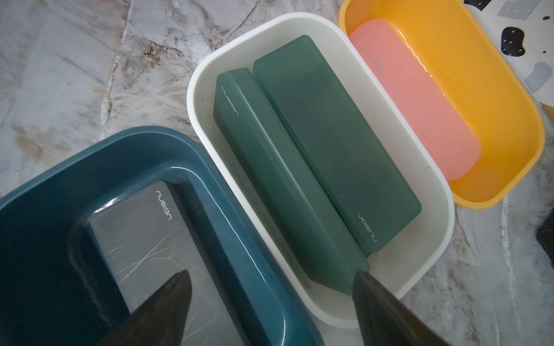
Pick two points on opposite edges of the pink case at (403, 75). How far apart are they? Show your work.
Real size ≈ 21.7 cm
Opposite edges: (366, 21), (469, 170)
Size in the image = √((469 − 366)² + (170 − 21)²) = 181 px
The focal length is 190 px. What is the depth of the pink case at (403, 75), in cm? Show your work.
Depth = focal length × real size / size in the image = 190 × 21.7 / 181 = 22.8 cm
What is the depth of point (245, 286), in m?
0.196
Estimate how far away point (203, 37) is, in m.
0.237
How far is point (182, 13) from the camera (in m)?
0.238
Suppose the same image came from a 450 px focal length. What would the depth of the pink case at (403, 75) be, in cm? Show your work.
Depth = focal length × real size / size in the image = 450 × 21.7 / 181 = 54.0 cm
